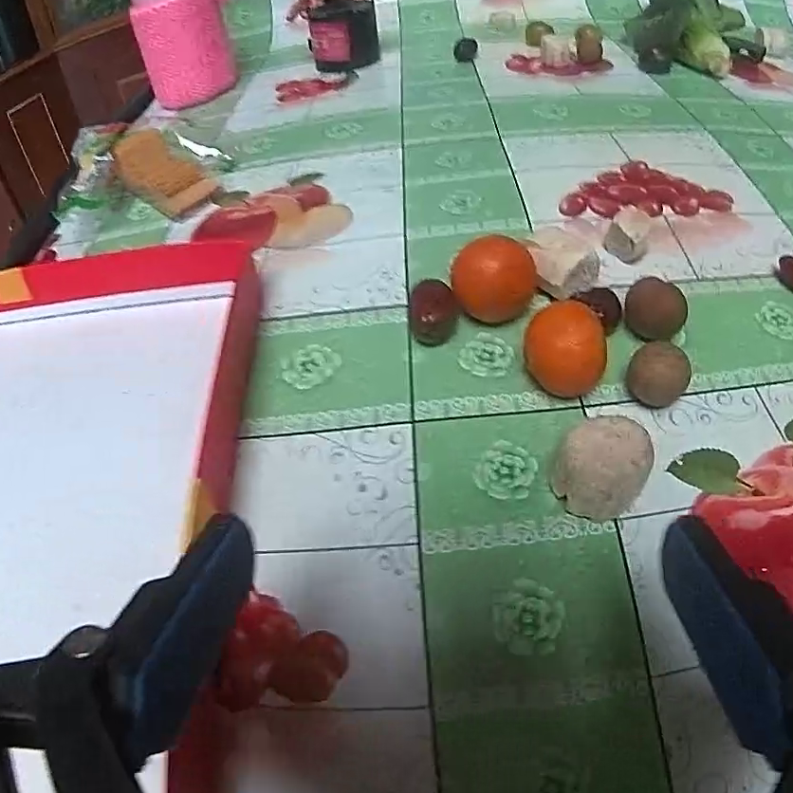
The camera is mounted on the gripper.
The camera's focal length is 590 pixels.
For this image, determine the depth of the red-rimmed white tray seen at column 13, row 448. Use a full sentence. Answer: The range from the camera to the red-rimmed white tray seen at column 13, row 448 is 18.2 cm.
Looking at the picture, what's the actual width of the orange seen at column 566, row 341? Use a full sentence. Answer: Measured across, the orange seen at column 566, row 341 comes to 2.7 cm.
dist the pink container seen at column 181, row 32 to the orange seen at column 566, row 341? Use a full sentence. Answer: Going straight from the pink container seen at column 181, row 32 to the orange seen at column 566, row 341 covers 40.5 cm.
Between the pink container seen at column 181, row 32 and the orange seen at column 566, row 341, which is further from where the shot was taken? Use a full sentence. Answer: Given the orange seen at column 566, row 341 and the pink container seen at column 181, row 32, the farther one from the lens is the pink container.
